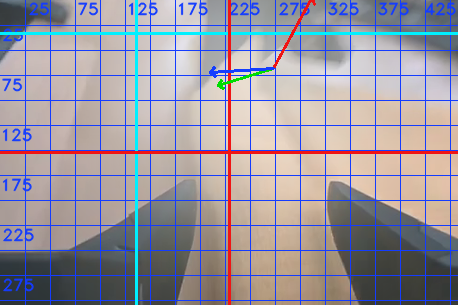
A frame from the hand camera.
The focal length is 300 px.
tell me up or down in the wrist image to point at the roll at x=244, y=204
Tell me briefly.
Going by the hand-eye camera, the hand must shift toward the roll at x=244, y=204 down.
